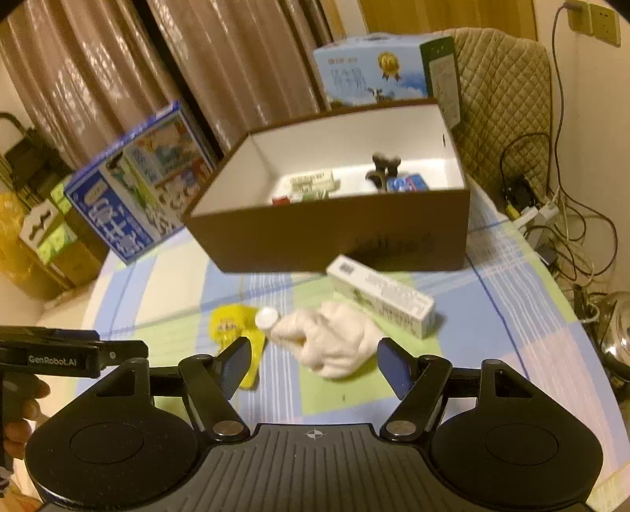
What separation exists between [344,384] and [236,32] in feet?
5.031

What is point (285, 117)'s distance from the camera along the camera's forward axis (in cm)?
146.2

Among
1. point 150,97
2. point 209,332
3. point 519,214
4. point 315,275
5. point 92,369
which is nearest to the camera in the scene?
point 92,369

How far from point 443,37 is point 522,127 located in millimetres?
409

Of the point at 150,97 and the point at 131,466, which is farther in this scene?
the point at 150,97

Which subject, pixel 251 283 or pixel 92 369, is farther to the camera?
pixel 251 283

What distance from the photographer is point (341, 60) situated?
476 mm

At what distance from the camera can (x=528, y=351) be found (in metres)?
0.229

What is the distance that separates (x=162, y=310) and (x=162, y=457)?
1.471ft

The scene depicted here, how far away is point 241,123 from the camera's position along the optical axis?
57.06 inches

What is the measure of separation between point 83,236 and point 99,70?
960 mm

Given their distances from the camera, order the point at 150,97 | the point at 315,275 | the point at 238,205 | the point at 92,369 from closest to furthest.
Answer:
the point at 92,369
the point at 315,275
the point at 238,205
the point at 150,97

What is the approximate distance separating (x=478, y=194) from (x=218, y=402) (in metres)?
0.443

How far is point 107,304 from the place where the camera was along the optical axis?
0.497 metres

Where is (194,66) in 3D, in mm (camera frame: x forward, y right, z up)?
(1130, -609, 1036)

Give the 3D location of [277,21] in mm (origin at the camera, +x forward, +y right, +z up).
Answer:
(992, -177, 1164)

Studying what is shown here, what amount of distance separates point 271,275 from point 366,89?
16.03 inches

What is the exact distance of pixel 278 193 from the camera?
0.534 meters

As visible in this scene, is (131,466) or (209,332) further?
(209,332)

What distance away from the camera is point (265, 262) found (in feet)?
1.276

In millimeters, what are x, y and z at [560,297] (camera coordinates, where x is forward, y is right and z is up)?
(247, 276, -28)

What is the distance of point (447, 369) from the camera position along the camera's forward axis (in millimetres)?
82

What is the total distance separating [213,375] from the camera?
0.089 metres
